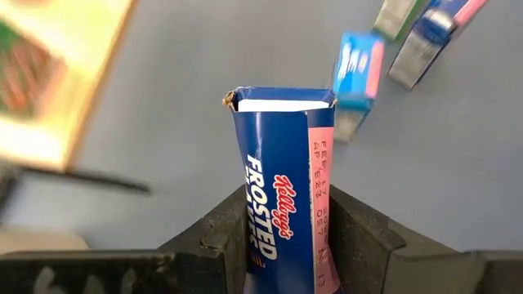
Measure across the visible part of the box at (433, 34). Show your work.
Actual span ≈ 3.7 cm
Edges: (416, 20), (446, 45)
Span in the image = sqrt((446 - 416)^2 + (45 - 20)^2) = 39 px
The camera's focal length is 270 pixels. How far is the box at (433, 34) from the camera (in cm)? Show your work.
Depth = focal length * actual span / span in the image = 270 * 3.7 / 39 = 25.6 cm
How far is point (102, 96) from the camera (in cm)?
42.4
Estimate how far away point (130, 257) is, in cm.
3.5
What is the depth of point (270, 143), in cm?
7.7
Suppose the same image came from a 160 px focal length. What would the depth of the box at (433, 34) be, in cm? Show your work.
Depth = focal length * actual span / span in the image = 160 * 3.7 / 39 = 15.2 cm
